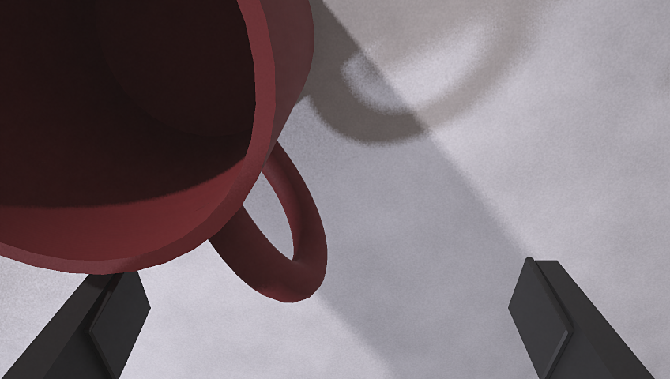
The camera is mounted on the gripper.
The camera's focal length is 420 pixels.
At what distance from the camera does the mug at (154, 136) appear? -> around 134 mm
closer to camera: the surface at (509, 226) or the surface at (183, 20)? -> the surface at (183, 20)
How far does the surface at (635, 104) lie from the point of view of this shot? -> around 141 mm
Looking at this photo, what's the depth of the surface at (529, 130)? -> around 146 mm
